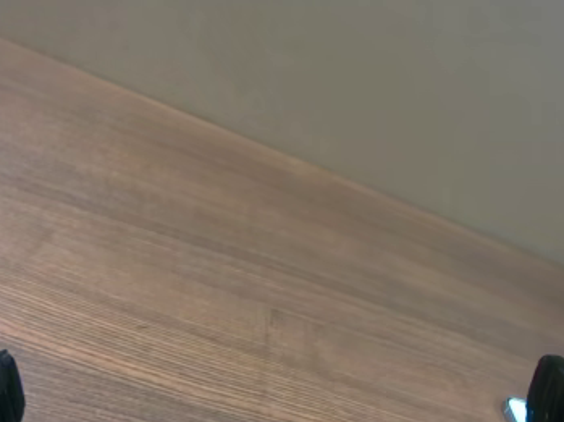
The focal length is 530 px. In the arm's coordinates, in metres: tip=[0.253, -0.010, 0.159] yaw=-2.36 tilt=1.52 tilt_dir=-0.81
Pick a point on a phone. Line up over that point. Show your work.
Phone: at (511, 417)
Going straight down, the gripper lands: below the picture
Error right in the picture ≈ 0.264 m
Error up in the picture ≈ 0.198 m
Picture right, in the arm's axes = (cos(yaw), sin(yaw)) = (cos(-2.36), sin(-2.36)) = (-0.710, -0.704)
Picture up, in the arm's axes = (-sin(yaw), cos(yaw)) = (0.704, -0.710)
Move = error right × picture right + error up × picture up = 0.264 × (-0.710, -0.704) + 0.198 × (0.704, -0.710) = (-0.048, -0.326) m
Goal = tip + move = (0.253, -0.010) + (-0.048, -0.326) = (0.205, -0.336) m
Length of the move = √((-0.048)² + (-0.326)²) = 0.330 m
Lined up before moving (within 0.02 m)? 0.330 ≥ 0.02, so no
